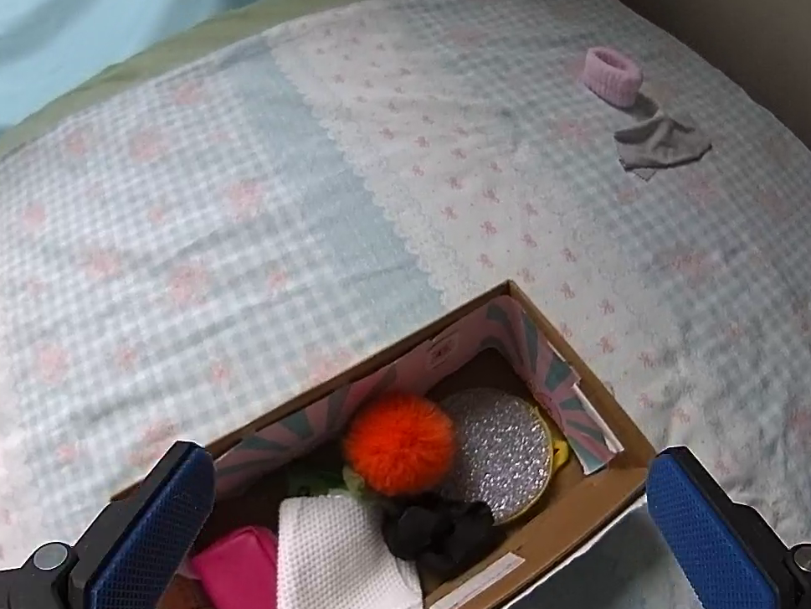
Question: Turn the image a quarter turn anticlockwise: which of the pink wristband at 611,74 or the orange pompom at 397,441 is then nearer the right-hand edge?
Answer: the orange pompom

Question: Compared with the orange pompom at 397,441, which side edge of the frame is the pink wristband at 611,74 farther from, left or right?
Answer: left

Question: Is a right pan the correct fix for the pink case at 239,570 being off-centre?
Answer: no

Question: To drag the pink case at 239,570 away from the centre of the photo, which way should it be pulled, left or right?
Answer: left

